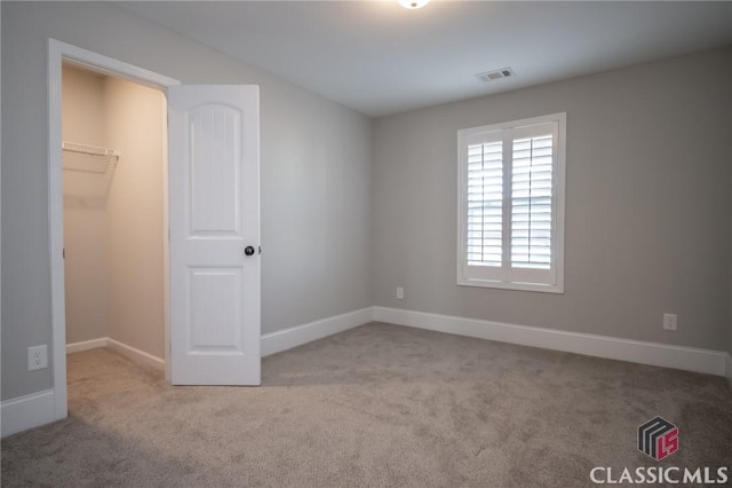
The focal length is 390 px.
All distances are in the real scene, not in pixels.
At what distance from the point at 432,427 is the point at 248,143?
2224 millimetres

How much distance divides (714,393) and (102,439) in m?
3.80

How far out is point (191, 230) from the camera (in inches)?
110

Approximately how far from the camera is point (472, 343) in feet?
12.7

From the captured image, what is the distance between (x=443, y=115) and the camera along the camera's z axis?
4316 mm

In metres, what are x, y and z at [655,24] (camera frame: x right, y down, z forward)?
(1.94, -1.47, 2.63)

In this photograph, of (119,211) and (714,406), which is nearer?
(714,406)

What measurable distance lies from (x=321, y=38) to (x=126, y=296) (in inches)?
109

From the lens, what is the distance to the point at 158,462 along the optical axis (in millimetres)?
1873

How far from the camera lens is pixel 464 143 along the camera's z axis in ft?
13.7

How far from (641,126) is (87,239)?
501cm

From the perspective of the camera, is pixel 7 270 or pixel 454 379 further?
pixel 454 379

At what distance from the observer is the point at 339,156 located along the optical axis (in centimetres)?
440

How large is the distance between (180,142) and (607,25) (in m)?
3.04

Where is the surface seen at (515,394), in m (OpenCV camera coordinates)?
(1.01, 1.02, 2.65)

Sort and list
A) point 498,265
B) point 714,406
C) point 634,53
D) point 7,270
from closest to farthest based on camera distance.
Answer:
point 7,270 < point 714,406 < point 634,53 < point 498,265

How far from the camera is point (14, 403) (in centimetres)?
211

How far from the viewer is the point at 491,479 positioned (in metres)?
1.75

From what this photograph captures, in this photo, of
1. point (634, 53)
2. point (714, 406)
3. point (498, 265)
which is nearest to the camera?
point (714, 406)

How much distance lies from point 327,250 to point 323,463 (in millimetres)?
2623

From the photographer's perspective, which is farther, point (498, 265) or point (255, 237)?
point (498, 265)

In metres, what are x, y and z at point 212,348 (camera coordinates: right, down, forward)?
(-1.11, 0.76, 2.83)

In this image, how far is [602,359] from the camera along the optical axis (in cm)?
339
